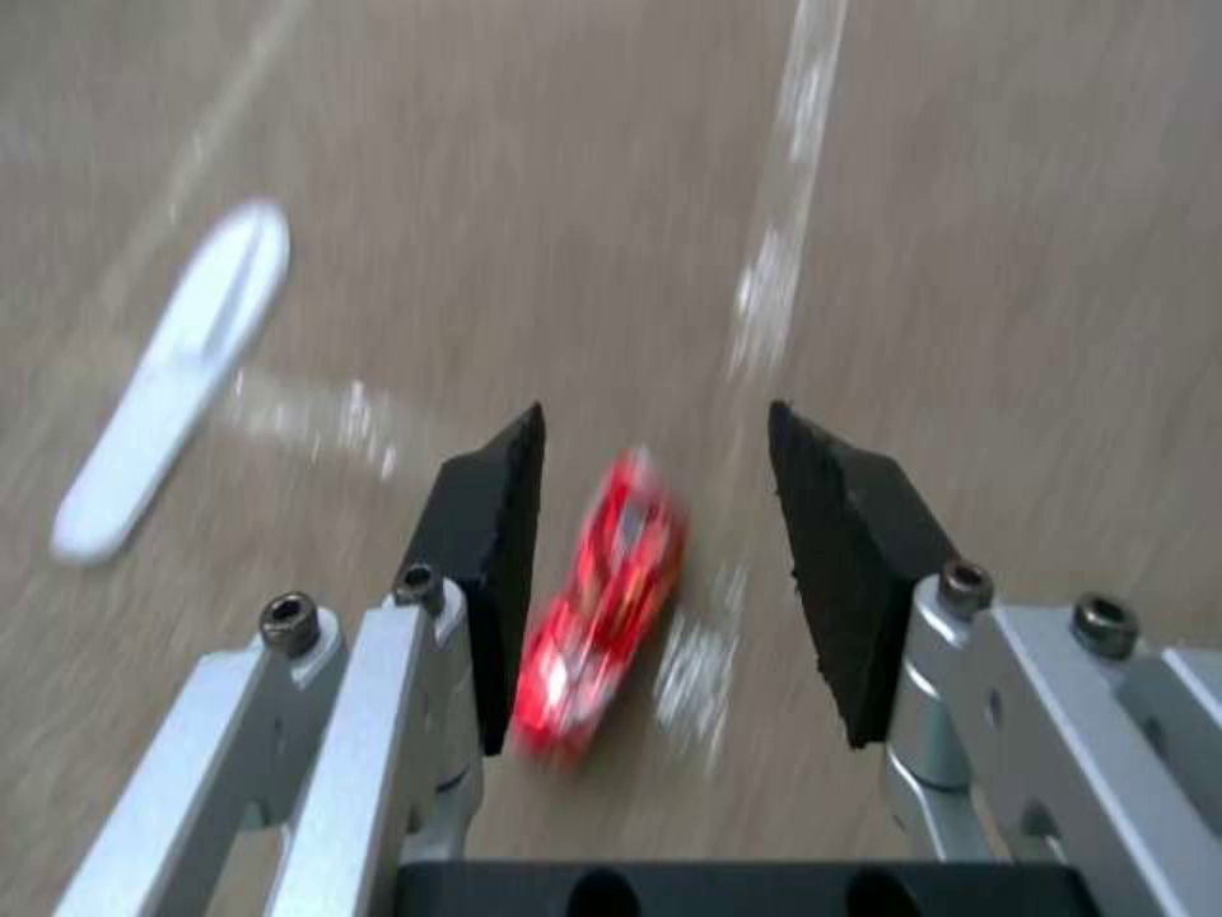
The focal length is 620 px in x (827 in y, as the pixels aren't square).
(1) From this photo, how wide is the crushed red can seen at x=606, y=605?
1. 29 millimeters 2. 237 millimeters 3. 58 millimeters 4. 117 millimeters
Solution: 3
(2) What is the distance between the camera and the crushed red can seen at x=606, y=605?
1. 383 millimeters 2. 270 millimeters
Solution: 1
